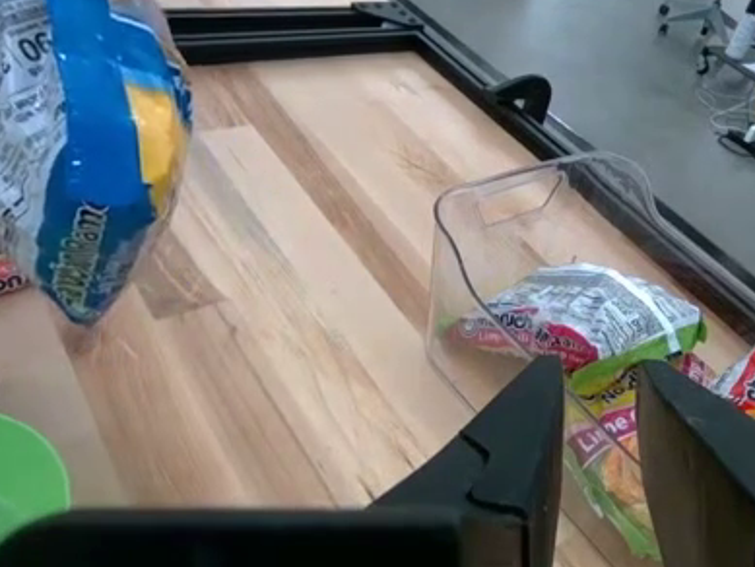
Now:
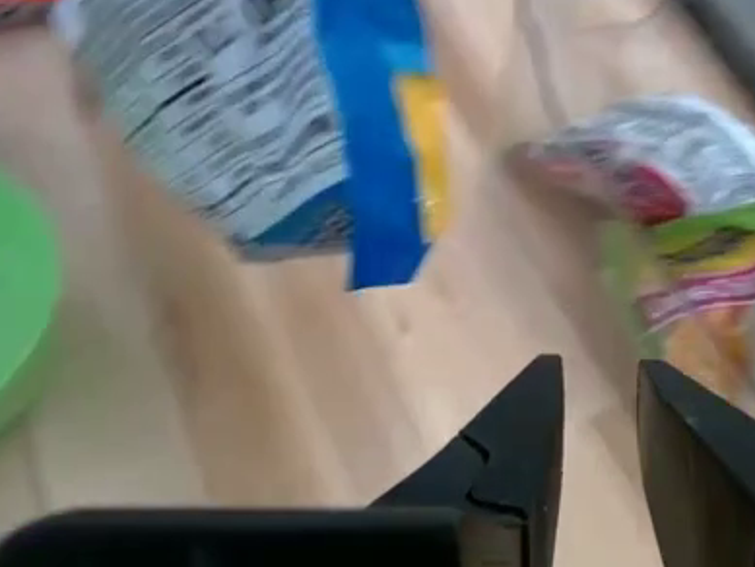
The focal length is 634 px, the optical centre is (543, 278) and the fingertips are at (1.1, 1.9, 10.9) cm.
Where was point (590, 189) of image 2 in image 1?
[517, 350]
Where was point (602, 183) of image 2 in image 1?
[525, 344]
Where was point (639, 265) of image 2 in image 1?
[567, 407]
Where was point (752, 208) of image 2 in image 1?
[654, 344]
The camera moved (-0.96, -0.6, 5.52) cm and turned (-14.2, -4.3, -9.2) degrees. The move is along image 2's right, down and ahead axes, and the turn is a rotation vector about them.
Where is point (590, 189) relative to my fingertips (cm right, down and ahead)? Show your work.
In image 1: (517, 350)
Lens distortion: small
Without the rotation = (517, 350) rotated by (14.2, 4.3, 9.2) degrees = (566, 191)
Shift in x = 566 - 590 = -24 px
Pixels from centre = 566 - 543 = 23 px
Depth = (focal length * move right - pixels from centre * move ahead) / shift = (634 * (-0.96) - 23 * 5.52) / (-24) = (-608.64 - 126.96) / (-24) = -735.6 / (-24) = 30.7 cm
Right of the camera = (x - centre x) * depth / focal length = (590 - 543) * 30.7 / 634 = 2.3 cm
Down from the camera = (y - centre y) * depth / focal length = (189 - 278) * 30.7 / 634 = -4.3 cm
From the fingertips = (right, down, depth) - fingertips = (2.3, -4.3, 30.7) - (1.1, 1.9, 10.9) = (1.2, -6.2, 19.8) cm
Would closing now pinch that exact spot? no
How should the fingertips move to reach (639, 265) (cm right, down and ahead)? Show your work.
In image 1: (567, 407)
Lens distortion: small
Without the rotation = (567, 407) rotated by (14.2, 4.3, 9.2) degrees = (606, 255)
Shift in x = 606 - 639 = -33 px
Pixels from centre = 606 - 543 = 63 px
Depth = (focal length * move right - pixels from centre * move ahead) / shift = (634 * (-0.96) - 63 * 5.52) / (-33) = (-608.64 - 347.76) / (-33) = -956.4 / (-33) = 29.0 cm
Right of the camera = (x - centre x) * depth / focal length = (639 - 543) * 29.0 / 634 = 4.4 cm
Down from the camera = (y - centre y) * depth / focal length = (265 - 278) * 29.0 / 634 = -0.6 cm
From the fingertips = (right, down, depth) - fingertips = (4.4, -0.6, 29.0) - (1.1, 1.9, 10.9) = (3.3, -2.5, 18.1) cm
Would closing now pinch that exact spot? no
